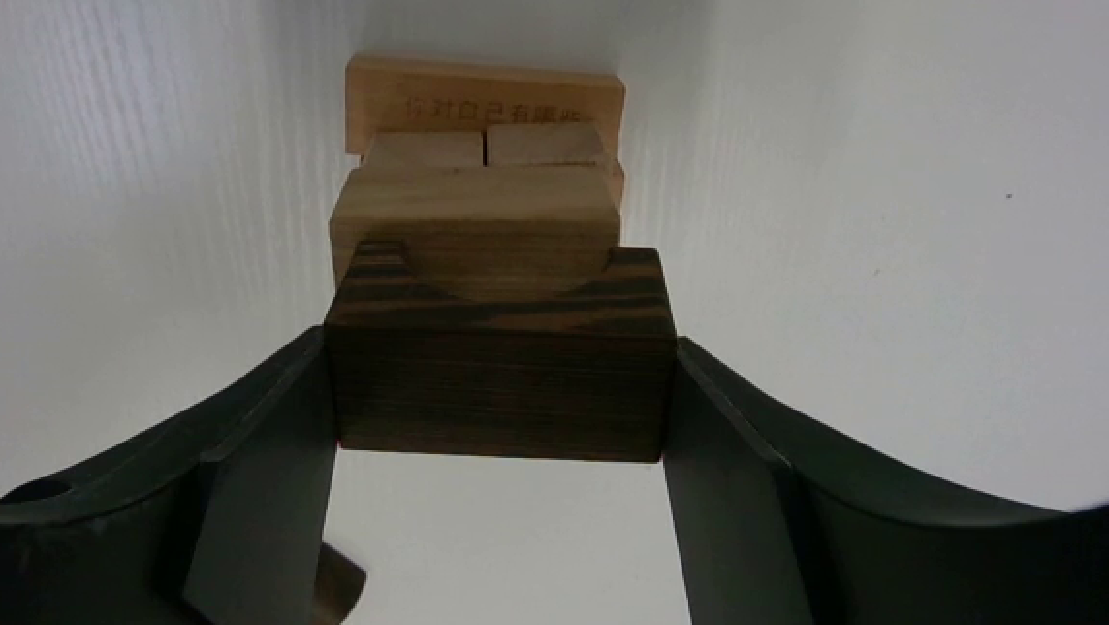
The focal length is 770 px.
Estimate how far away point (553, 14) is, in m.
0.207
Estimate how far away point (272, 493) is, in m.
0.103
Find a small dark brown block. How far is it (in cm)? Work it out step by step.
Pixel: (561, 377)
Edge pixels: (326, 348), (672, 356)
Span in the image = √((672 - 326)² + (356 - 348)²) = 346 px
Actual span ≈ 5.9 cm
Distance = focal length × actual span / span in the image = 770 × 5.9 / 346 = 13.1 cm
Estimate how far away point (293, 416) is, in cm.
11.2
